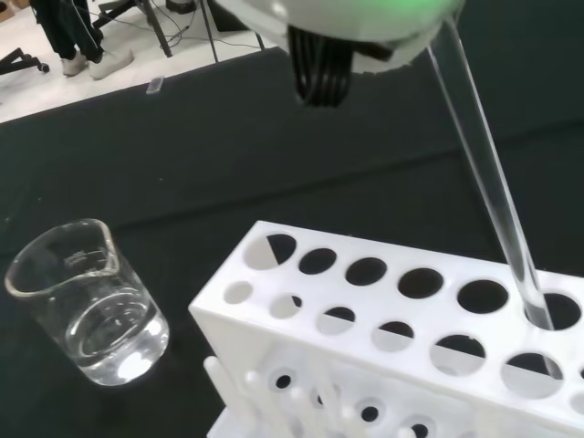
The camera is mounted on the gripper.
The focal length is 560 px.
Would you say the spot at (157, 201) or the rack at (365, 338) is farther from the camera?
The spot at (157, 201)

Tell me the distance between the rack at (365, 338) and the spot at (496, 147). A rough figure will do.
11 in

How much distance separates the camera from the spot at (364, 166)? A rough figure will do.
20 in

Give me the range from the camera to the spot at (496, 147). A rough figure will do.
18 in

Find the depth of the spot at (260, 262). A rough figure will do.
13 in

